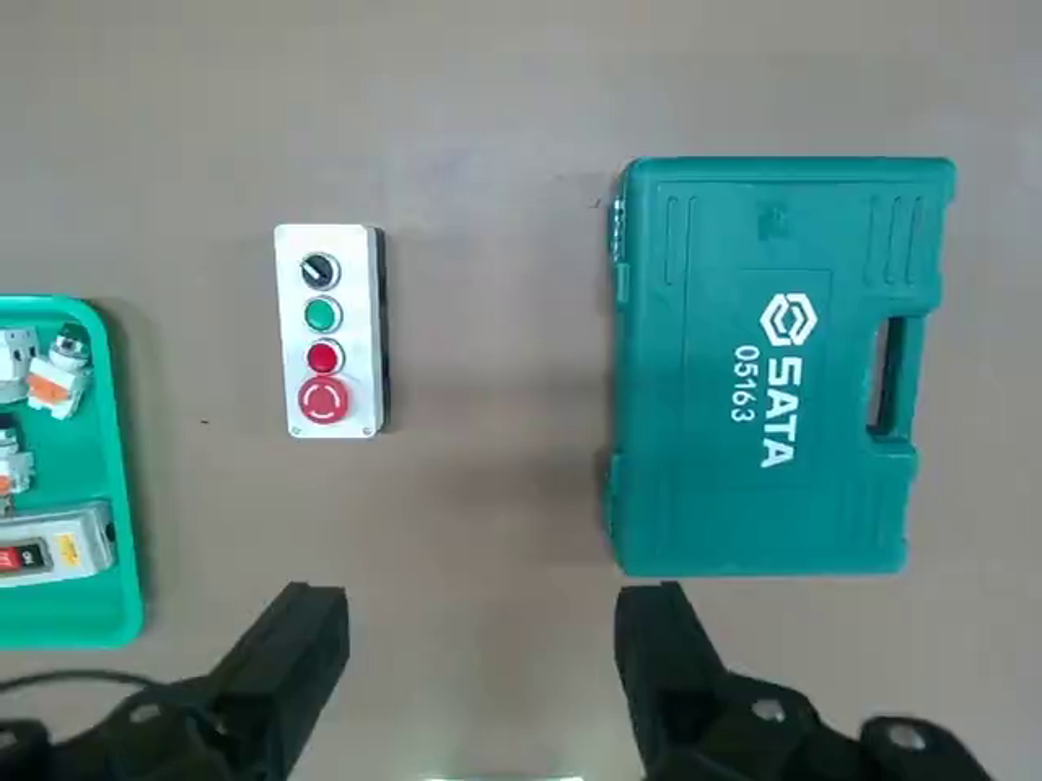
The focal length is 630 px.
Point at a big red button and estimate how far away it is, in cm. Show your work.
Pixel: (323, 397)
Opposite edges: (298, 400), (349, 400)
Apparent size = 349 - 298 = 51 px
Real size ≈ 3.8 cm
Depth = focal length × real size / apparent size = 630 × 3.8 / 51 = 46.9 cm
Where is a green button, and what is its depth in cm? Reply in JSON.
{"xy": [319, 313], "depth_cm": 48.4}
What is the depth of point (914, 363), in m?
0.524
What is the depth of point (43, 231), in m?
0.540
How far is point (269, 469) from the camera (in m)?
0.589
